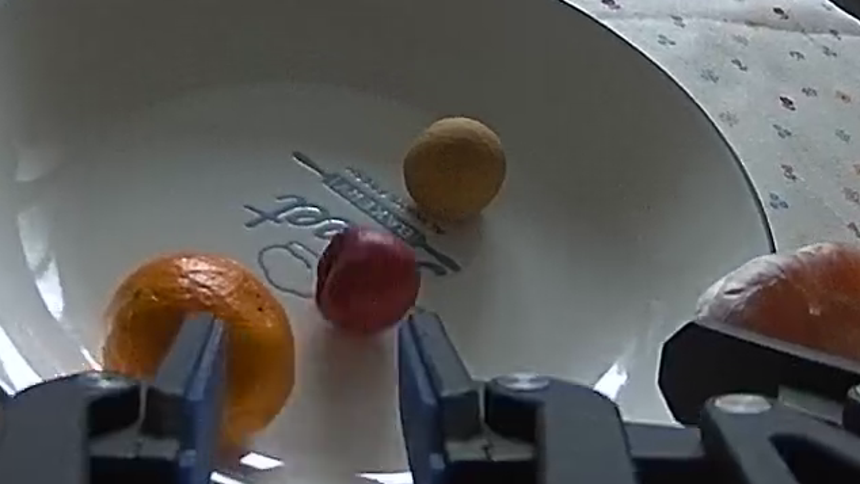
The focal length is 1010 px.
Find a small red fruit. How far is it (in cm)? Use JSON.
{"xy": [366, 278], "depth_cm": 21.8}
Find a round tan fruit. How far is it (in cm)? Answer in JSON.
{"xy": [455, 170], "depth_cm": 25.9}
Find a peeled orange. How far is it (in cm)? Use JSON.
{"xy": [825, 308], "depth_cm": 16.9}
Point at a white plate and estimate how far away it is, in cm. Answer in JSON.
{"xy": [86, 61], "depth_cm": 26.6}
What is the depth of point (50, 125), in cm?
25.1
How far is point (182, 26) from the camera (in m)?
0.286
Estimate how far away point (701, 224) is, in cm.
24.7
